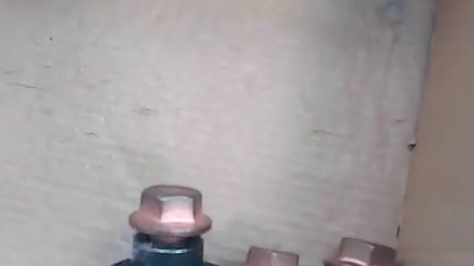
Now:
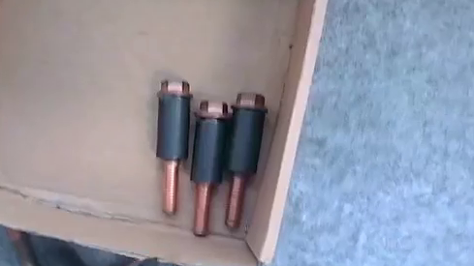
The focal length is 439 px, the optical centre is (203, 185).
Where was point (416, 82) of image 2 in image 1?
out of view
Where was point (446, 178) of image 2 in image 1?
out of view
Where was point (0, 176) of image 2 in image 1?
out of view
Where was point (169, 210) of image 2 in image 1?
out of view
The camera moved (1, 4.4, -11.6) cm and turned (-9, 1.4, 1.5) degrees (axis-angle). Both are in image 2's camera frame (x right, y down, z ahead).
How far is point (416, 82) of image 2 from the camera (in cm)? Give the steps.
Same point in image 1: out of view, so can't triangulate
Depth by eye ≈ 24.4 cm
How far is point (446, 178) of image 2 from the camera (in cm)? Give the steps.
Same point in image 1: out of view, so can't triangulate
Depth by eye ≈ 24.4 cm
